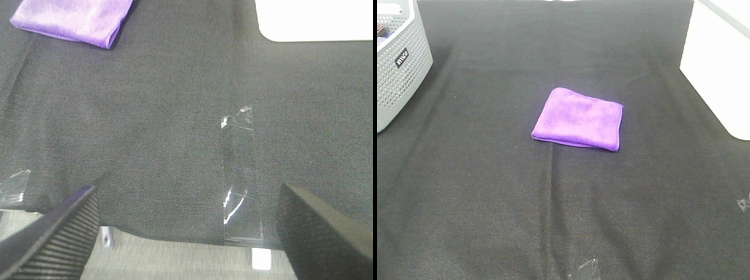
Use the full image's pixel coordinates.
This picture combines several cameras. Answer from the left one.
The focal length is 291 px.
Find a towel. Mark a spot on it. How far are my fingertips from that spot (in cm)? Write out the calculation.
Where the fingertips would meet: at (187, 205), depth ≈ 12.0 cm
Towel: at (76, 19), depth ≈ 50.6 cm
Ahead = object depth − fingertip depth = 50.6 − 12.0 = 38.6 cm
Right of the fingertips ≈ -19.0 cm
Down from the fingertips ≈ -22.1 cm
Straight-line distance = √(ahead² + right² + down²) = √(38.6² + (-19.0)² + (-22.1)²) = 48.4 cm
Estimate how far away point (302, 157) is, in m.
0.388
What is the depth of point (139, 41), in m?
0.489
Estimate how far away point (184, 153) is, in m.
0.397
